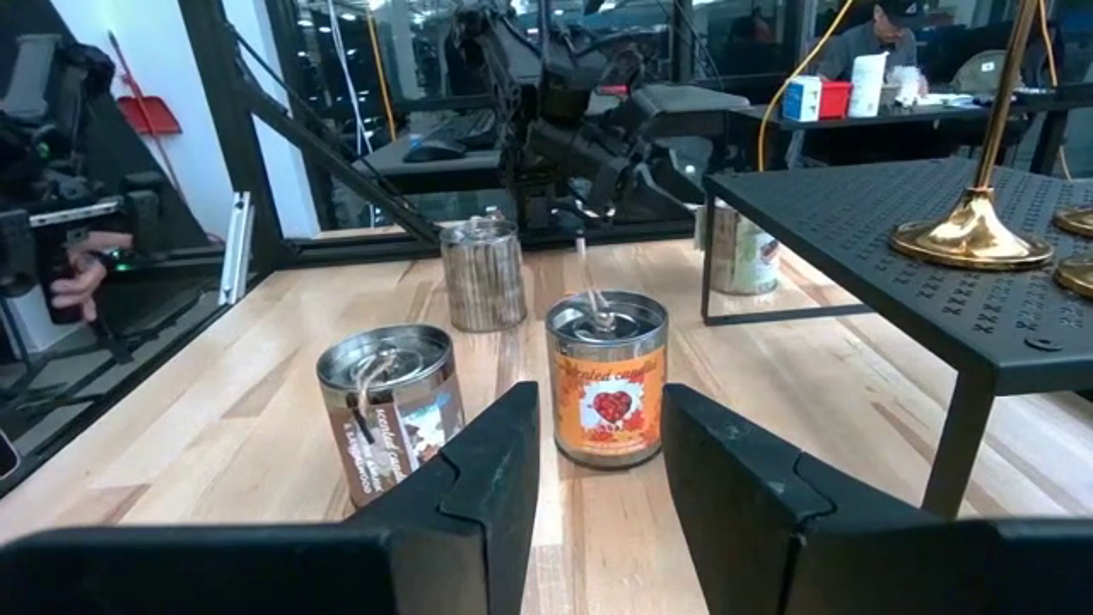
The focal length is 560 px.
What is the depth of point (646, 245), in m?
0.78
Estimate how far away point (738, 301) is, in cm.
57.9
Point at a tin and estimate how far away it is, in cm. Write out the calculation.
Position in the image: (393, 361)
Opposite edges: (331, 427), (458, 393)
Size in pixels = √((458 − 331)² + (427 − 393)²) = 131 px
Physical size ≈ 7.0 cm
Depth = focal length × physical size ÷ size in pixels = 560 × 7.0 ÷ 131 = 29.9 cm
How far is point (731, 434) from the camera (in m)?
0.08
